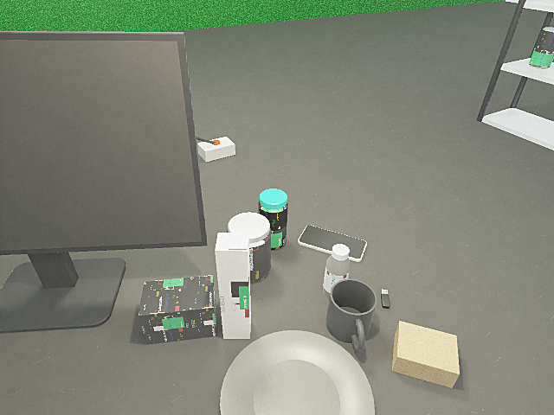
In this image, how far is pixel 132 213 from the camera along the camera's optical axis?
24.62 inches

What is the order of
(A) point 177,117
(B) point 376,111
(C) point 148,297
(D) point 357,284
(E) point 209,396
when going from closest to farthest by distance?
(A) point 177,117, (E) point 209,396, (C) point 148,297, (D) point 357,284, (B) point 376,111

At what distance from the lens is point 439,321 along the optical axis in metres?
0.692

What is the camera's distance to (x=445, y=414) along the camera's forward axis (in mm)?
557

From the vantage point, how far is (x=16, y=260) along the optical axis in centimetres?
79.1

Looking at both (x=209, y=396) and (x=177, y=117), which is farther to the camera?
(x=209, y=396)

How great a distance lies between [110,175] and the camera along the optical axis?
0.579 metres

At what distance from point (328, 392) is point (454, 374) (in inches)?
7.57

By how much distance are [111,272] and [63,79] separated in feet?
1.322

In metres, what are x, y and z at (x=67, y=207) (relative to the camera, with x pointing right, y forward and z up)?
(-0.337, 0.605, 0.001)

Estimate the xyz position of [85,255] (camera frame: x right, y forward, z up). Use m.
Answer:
(-0.411, 0.809, -0.103)

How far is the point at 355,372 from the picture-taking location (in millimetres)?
593

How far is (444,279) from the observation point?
0.777 meters

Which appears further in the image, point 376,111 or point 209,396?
point 376,111

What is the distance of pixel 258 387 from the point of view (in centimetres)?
57.9

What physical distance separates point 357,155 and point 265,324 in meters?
0.708

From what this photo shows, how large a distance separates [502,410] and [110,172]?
27.19 inches

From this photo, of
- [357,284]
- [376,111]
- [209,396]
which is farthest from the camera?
[376,111]

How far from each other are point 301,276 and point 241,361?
0.229 meters

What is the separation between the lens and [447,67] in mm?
2060

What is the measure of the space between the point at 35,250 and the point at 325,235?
0.571 metres

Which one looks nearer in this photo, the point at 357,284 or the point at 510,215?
the point at 357,284

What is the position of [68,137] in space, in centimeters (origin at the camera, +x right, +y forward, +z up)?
(-29.6, 53.7, 10.0)
